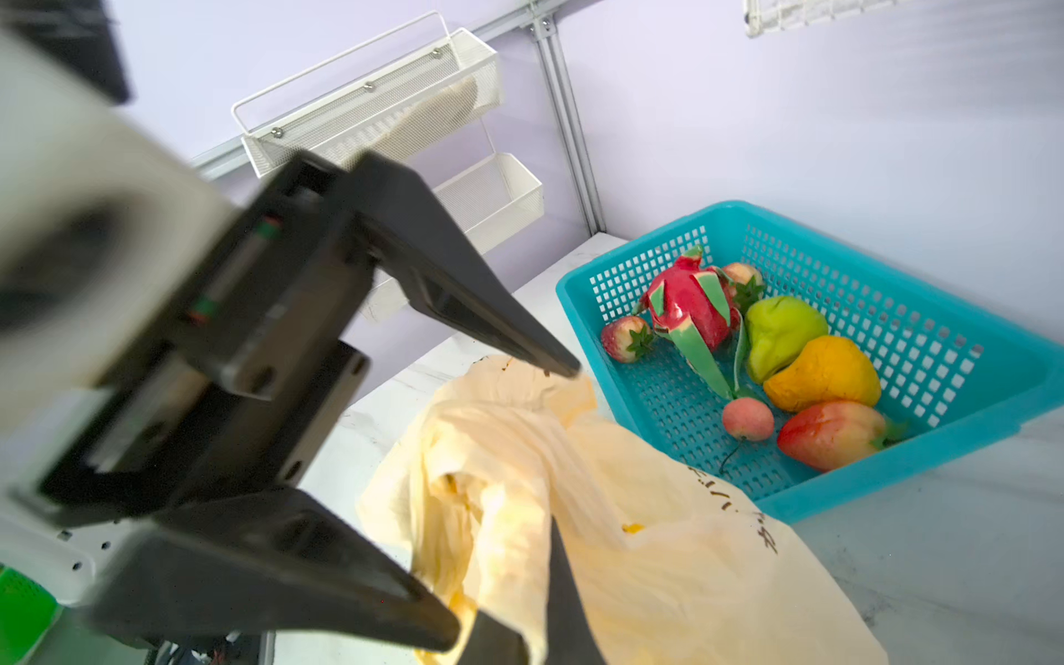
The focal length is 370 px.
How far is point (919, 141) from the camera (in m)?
0.322
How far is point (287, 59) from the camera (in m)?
0.508
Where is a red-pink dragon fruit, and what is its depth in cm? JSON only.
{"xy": [690, 304], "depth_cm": 41.2}
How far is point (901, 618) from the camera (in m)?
0.245
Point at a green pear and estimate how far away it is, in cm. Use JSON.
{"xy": [777, 334], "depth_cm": 37.3}
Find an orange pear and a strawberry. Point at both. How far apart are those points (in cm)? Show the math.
Orange pear: pixel (822, 375), depth ≈ 32.4 cm
Strawberry: pixel (625, 339), depth ≈ 46.2 cm
Difference in the image plane ≈ 13.7 cm
Depth difference = 46.2 - 32.4 = 13.8 cm
Straight-line distance = √(difference in the image plane² + depth difference²) = √(13.7² + 13.8²) = 19.4 cm
